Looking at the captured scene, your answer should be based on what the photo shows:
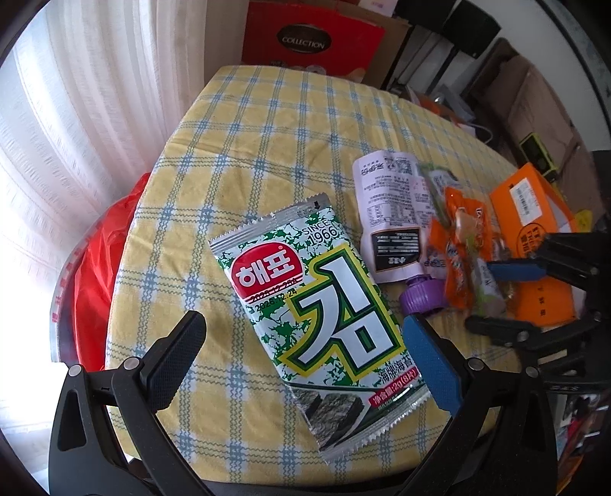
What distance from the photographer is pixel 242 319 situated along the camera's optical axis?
0.399 ft

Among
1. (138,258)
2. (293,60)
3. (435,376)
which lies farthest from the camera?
(293,60)

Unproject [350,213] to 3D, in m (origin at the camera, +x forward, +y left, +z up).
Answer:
(0.162, -0.033, 0.023)

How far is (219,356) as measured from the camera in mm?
111

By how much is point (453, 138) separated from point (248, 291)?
1.093 feet

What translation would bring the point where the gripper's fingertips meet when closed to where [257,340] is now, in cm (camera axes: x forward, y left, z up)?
(-1.2, 2.4, -1.6)

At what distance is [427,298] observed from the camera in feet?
0.400

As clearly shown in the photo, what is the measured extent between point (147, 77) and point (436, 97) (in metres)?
0.912

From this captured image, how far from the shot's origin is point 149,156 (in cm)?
27.1

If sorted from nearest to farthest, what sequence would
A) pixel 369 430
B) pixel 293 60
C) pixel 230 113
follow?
pixel 369 430
pixel 230 113
pixel 293 60

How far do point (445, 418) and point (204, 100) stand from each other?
0.343 metres

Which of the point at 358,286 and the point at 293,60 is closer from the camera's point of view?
the point at 358,286

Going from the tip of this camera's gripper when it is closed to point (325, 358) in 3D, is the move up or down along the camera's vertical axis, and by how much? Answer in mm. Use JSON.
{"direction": "down", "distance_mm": 22}

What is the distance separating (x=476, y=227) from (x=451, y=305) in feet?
0.313

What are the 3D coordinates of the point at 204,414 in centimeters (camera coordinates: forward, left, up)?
(9.6, 5.4, -9.2)

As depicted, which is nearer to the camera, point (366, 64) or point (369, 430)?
point (369, 430)

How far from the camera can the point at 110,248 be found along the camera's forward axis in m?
0.204

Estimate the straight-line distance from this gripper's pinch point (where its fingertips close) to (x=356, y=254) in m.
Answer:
0.043

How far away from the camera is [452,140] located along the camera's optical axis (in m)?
0.256

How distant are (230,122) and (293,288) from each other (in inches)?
6.12

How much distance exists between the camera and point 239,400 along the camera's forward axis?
0.104 m

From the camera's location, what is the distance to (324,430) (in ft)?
0.305

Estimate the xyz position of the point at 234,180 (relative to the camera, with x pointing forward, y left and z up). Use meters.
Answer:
(0.155, 0.048, 0.046)

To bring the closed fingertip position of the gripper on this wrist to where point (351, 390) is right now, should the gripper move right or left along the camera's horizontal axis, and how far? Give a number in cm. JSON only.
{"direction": "right", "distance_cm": 2.5}

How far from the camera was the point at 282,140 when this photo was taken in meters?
0.179

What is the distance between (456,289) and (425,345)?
6.6 cm

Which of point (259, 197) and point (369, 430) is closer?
point (369, 430)
